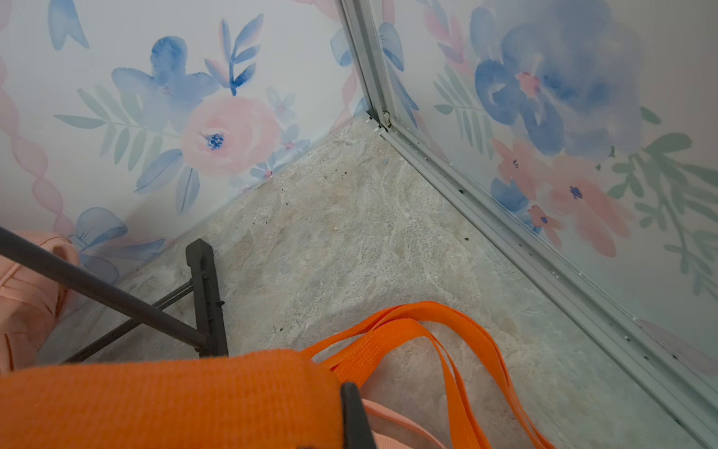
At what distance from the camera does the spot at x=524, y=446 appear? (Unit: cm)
26.8 cm

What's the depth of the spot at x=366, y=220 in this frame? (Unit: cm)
43.3 cm

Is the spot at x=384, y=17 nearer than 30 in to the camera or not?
yes

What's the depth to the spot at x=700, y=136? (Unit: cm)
18.4 cm

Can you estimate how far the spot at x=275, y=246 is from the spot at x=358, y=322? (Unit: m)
0.168 m

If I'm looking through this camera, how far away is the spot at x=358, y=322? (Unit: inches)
14.1 in

